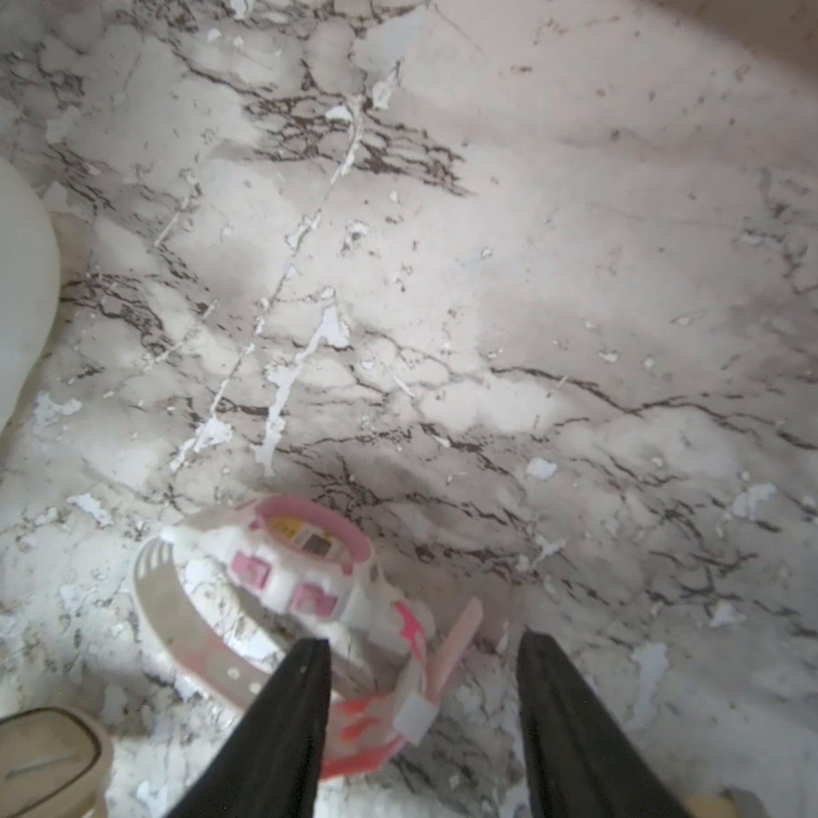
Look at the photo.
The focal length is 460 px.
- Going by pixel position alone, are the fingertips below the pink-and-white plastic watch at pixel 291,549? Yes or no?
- yes
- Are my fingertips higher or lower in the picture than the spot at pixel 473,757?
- higher
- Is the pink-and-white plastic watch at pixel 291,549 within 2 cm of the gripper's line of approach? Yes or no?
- no
